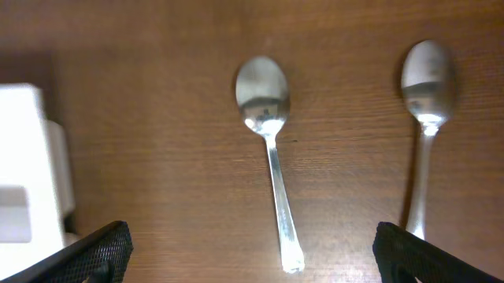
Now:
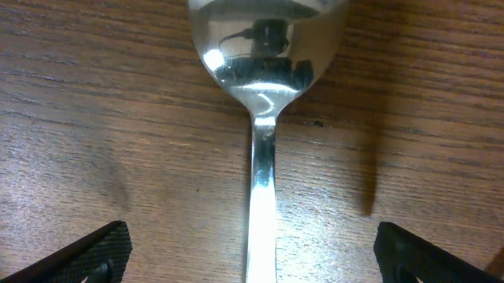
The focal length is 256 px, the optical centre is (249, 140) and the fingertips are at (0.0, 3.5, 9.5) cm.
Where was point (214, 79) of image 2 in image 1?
[251, 130]
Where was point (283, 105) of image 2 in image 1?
[276, 133]
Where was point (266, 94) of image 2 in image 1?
[268, 129]
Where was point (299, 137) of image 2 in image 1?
[288, 148]
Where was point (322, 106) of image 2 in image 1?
[293, 133]
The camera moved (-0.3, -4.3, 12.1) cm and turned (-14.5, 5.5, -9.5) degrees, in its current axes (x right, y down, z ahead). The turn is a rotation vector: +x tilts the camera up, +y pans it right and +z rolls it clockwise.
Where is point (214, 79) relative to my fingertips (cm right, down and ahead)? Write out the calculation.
In image 1: (251, 130)
Lens distortion: small, but the parallax is too slight for a reliable depth
Depth ≈ 7.9 cm
Right of the camera = (x - centre x) × depth / focal length = (214 - 249) × 7.9 / 256 = -1.1 cm
Down from the camera = (y - centre y) × depth / focal length = (79 - 140) × 7.9 / 256 = -1.9 cm
From the fingertips = (right, down, depth) - fingertips = (-1.1, -1.9, 7.9) - (0.0, 3.5, 9.5) = (-1.1, -5.4, -1.6) cm
Between the fingers? no
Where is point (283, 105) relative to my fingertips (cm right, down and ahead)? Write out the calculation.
In image 1: (276, 133)
Lens distortion: small
Without the rotation = (276, 133) rotated by (14.5, -5.5, 9.5) degrees = (258, 70)
Parallax in y = 70 - 105 = -35 px
Pixels from centre = 70 - 140 = -70 px
Depth = (focal length × move down - pixels from centre × move ahead) / parallax = (256 × (-4.3) - (-70) × 12.1) / (-35) = (-1100.8 - (-847)) / (-35) = -253.8 / (-35) = 7.3 cm
Right of the camera = (x - centre x) × depth / focal length = (283 - 249) × 7.3 / 256 = 1.0 cm
Down from the camera = (y - centre y) × depth / focal length = (105 - 140) × 7.3 / 256 = -1.0 cm
From the fingertips = (right, down, depth) - fingertips = (1.0, -1.0, 7.3) - (0.0, 3.5, 9.5) = (1.0, -4.5, -2.2) cm
Between the fingers? no
